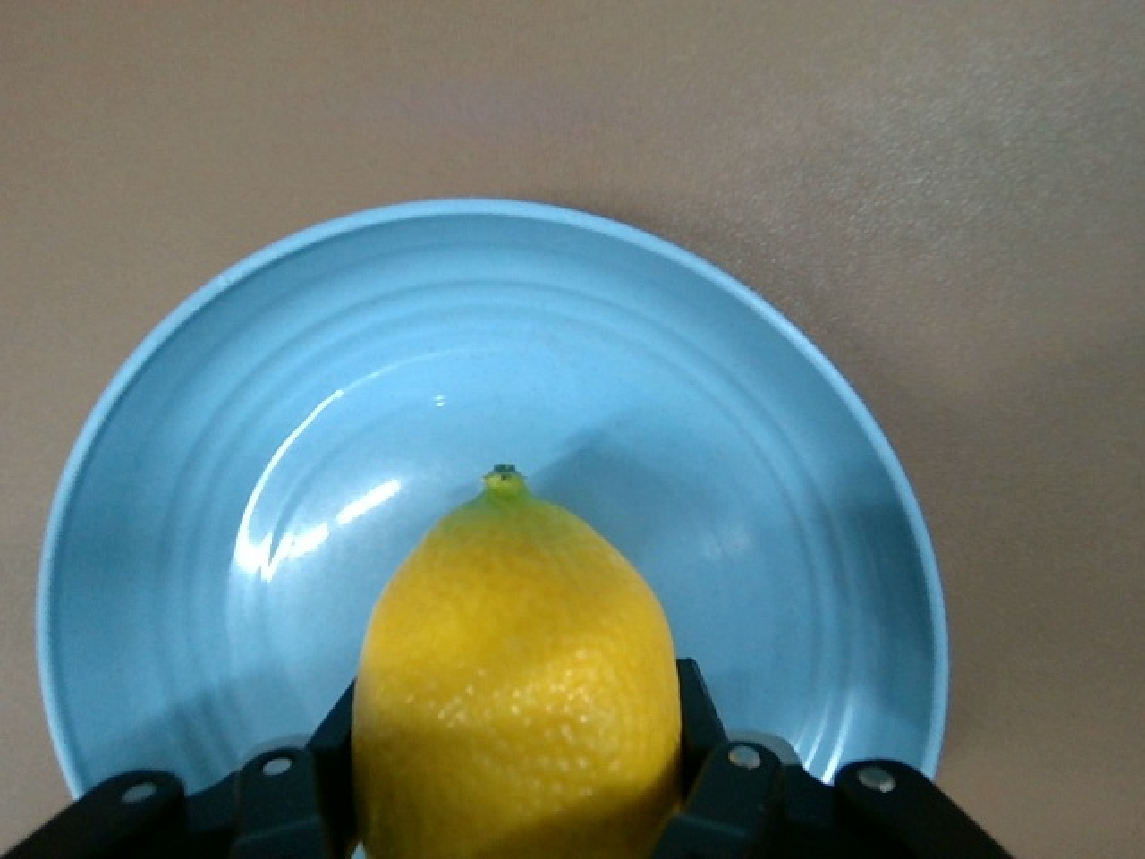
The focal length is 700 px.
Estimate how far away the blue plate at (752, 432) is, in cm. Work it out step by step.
Real size ≈ 18.0 cm
Opposite edges: (55, 502), (910, 484)
Size in pixels = √((910 - 55)² + (502 - 484)²) = 855 px
Depth = focal length · real size / size in pixels = 700 · 18.0 / 855 = 14.7 cm
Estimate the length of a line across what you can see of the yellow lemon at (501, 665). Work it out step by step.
Real size ≈ 5.7 cm
Opposite edges: (360, 665), (675, 665)
Size in pixels = 675 - 360 = 315 px
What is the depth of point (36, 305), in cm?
17.9
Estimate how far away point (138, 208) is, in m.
0.173
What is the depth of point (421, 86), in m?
0.162
